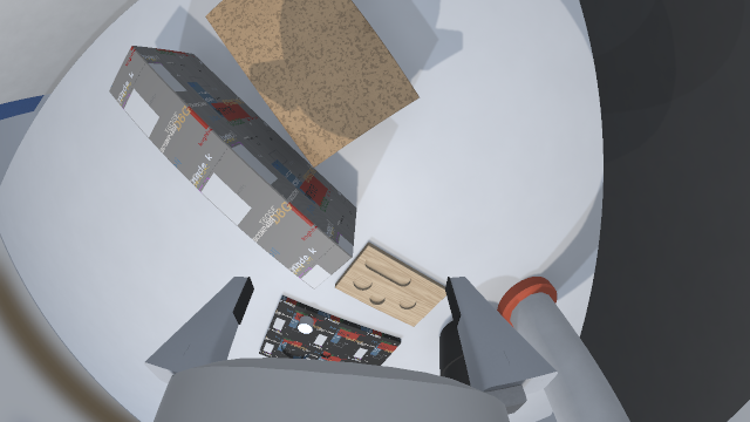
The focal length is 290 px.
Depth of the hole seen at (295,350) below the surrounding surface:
0.6 cm
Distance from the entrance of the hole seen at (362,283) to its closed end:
0.4 cm
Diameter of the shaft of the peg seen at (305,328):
1.8 cm
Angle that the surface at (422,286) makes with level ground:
1°
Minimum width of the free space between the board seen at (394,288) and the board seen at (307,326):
3.4 cm
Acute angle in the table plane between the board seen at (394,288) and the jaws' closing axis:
35°
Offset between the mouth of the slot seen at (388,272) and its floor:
0.4 cm
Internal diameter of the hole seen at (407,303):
2.1 cm
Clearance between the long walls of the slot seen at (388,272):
1.6 cm
